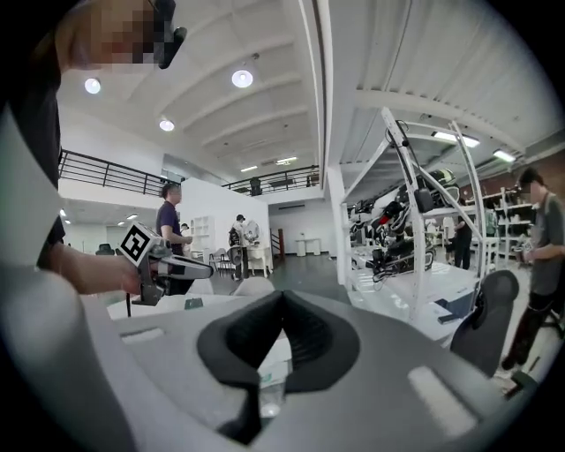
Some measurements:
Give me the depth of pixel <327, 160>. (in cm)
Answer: About 233.0 cm
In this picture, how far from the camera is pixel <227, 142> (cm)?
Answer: About 621.9 cm
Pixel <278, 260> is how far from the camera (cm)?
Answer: About 520.1 cm
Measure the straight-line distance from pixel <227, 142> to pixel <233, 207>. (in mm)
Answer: About 4599 mm
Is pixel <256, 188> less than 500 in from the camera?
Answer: Yes
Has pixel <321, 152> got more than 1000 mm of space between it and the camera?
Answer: Yes
